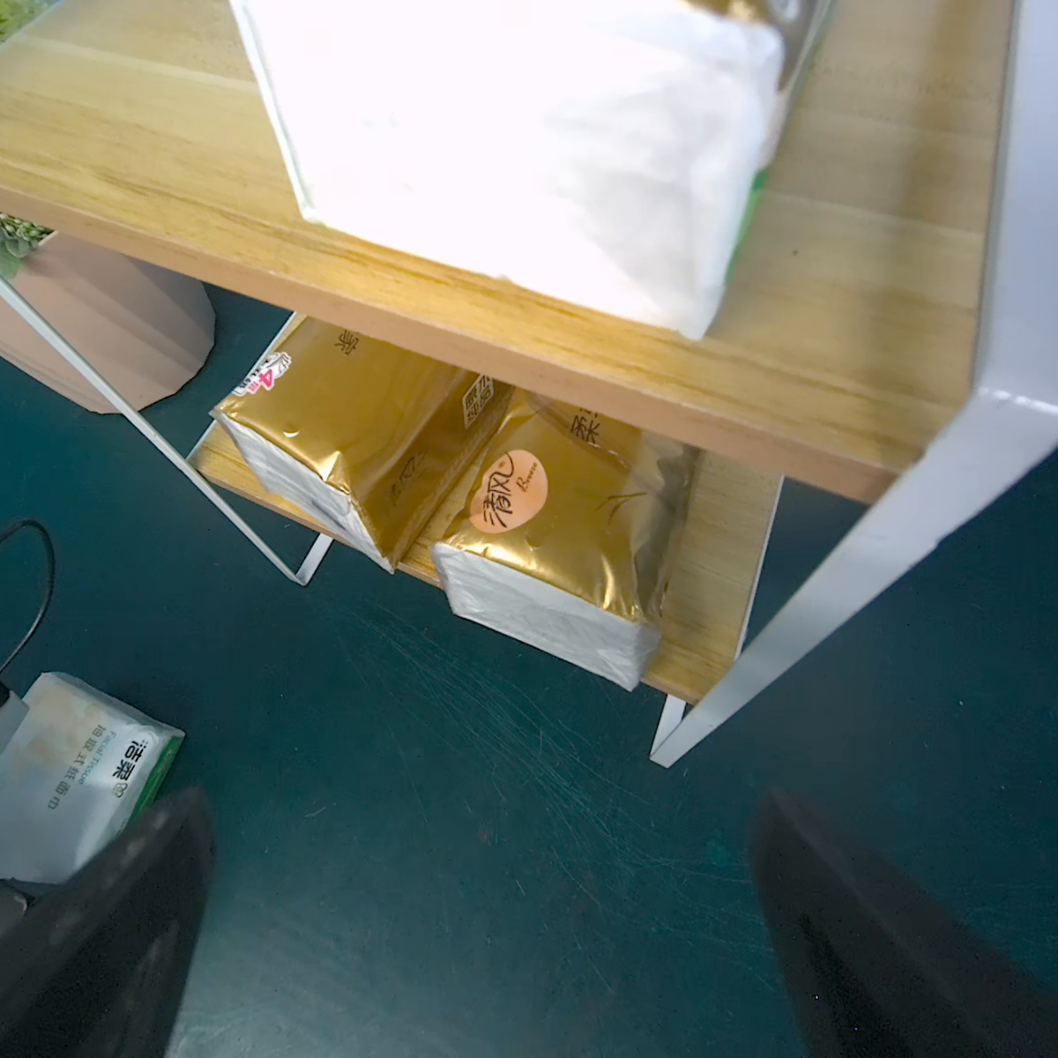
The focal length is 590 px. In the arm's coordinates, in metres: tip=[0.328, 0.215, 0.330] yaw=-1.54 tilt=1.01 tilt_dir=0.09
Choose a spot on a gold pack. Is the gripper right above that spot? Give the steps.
Gold pack: at (349, 430)
Going straight down, the gripper lands at: (523, 877)
Error right in the picture ≈ -0.058 m
Error up in the picture ≈ 0.138 m
Picture right, in the arm's axes = (cos(yaw), sin(yaw)) = (cos(-1.54), sin(-1.54)) = (0.031, -1.000)
Picture up, in the arm's axes = (-sin(yaw), cos(yaw)) = (1.000, 0.031)
Move = error right × picture right + error up × picture up = -0.058 × (0.031, -1.000) + 0.138 × (1.000, 0.031) = (0.136, 0.062) m
Target = tip + move = (0.328, 0.215) + (0.136, 0.062) = (0.464, 0.277) m
Length of the move = √(0.136² + 0.062²) = 0.149 m
Lined up (within 0.02 m)? 0.149 ≥ 0.02, so no
